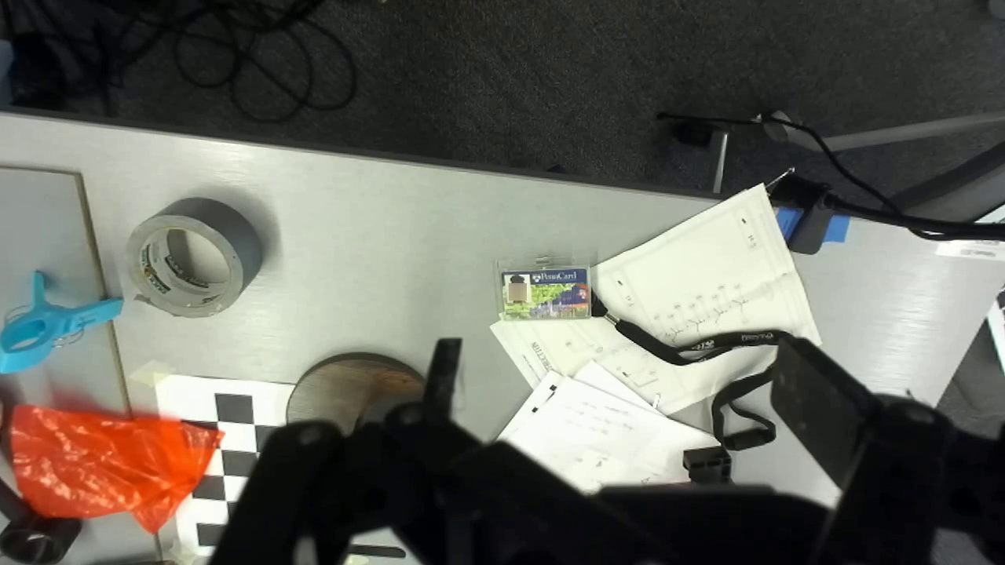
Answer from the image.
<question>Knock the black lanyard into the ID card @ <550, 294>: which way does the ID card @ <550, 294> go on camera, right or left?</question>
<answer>Left</answer>
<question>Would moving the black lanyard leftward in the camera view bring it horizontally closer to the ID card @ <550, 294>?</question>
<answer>Yes</answer>
